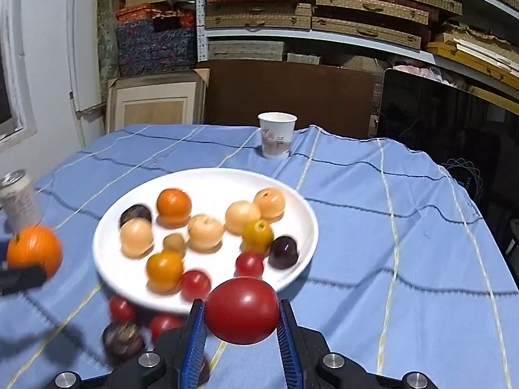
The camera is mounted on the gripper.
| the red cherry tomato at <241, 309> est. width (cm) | 3.0 |
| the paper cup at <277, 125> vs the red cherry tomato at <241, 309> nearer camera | red cherry tomato |
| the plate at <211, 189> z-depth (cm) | 40.8 |
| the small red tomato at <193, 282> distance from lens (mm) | 247 |
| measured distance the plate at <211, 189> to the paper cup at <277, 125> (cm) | 19.5 |
